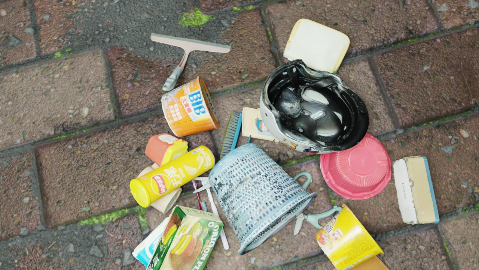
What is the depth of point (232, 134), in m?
0.905
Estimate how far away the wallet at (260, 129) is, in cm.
93.6
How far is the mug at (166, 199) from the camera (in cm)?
90.3
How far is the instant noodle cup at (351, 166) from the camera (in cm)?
90.8
